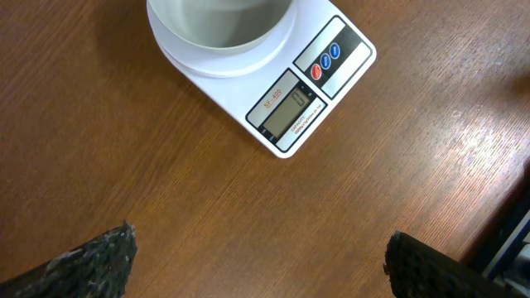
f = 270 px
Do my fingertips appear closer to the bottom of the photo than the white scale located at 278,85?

yes

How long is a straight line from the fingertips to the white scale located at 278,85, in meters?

~0.200 m

